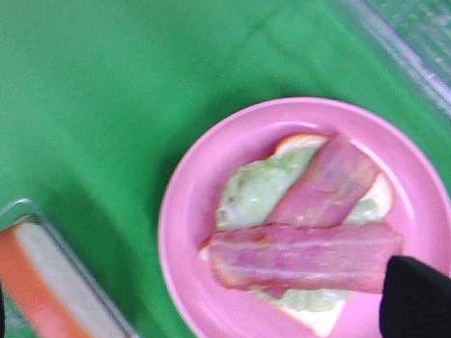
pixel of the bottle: bottle not visible
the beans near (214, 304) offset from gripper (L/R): not in this picture
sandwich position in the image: (304, 237)
